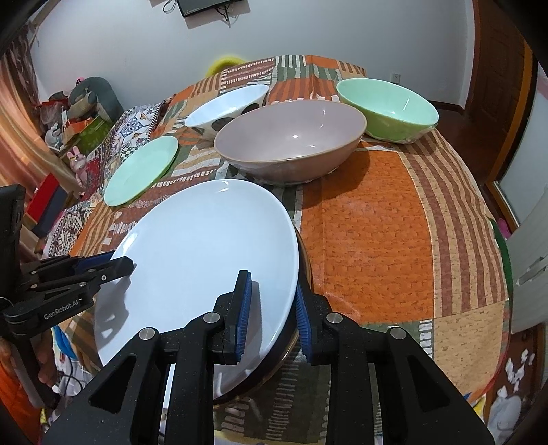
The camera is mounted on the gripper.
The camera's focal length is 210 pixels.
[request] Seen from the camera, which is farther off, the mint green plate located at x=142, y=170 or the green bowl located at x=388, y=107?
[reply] The mint green plate.
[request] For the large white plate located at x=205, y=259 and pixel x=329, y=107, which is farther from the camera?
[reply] Pixel x=329, y=107.
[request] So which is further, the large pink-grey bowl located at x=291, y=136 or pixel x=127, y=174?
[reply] Pixel x=127, y=174.
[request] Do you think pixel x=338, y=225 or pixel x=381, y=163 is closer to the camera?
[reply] Pixel x=338, y=225.
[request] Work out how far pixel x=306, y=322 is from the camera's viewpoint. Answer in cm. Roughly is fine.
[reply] About 8 cm.
